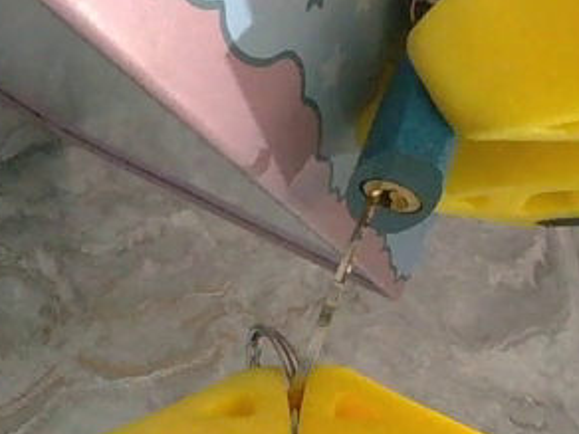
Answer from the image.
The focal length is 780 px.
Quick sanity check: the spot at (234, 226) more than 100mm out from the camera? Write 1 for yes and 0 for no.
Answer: 1
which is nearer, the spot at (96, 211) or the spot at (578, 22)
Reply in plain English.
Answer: The spot at (578, 22) is nearer.
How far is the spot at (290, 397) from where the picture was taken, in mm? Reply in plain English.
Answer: Close to 85mm.
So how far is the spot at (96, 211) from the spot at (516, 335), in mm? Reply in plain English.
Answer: Just about 251mm.
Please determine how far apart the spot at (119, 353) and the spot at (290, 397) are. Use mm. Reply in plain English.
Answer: 147mm or so.
